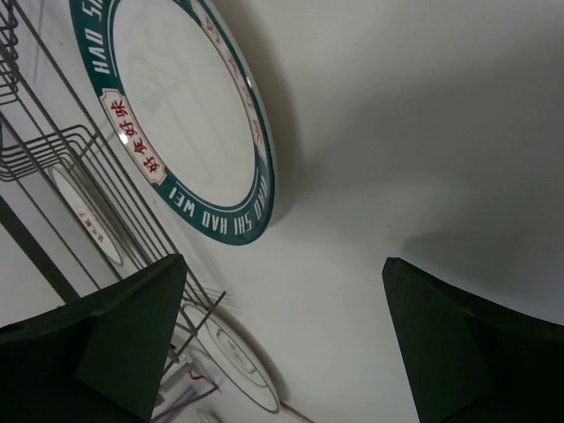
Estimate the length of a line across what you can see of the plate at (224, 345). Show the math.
Actual size ≈ 15.0 cm
Edge pixels: (204, 325), (280, 408)
Size in pixels = √((280 − 204)² + (408 − 325)²) = 113 px
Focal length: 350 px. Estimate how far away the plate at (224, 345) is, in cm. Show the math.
Depth = focal length × actual size / size in pixels = 350 × 15.0 / 113 = 46.5 cm
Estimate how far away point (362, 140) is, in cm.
13.2
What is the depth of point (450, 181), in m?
0.117
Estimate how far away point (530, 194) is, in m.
0.102
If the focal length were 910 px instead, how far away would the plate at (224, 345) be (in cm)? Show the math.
Depth = focal length × actual size / size in pixels = 910 × 15.0 / 113 = 120.8 cm
